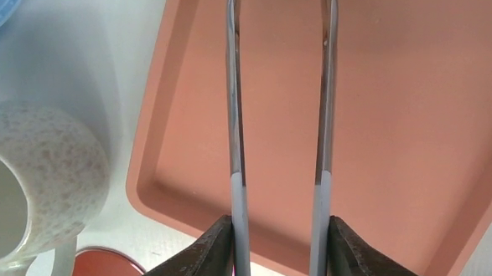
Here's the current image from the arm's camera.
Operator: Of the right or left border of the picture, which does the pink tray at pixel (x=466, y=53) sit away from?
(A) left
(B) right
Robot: (A) left
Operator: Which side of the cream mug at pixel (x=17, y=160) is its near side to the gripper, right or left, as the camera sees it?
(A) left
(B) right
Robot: (B) right
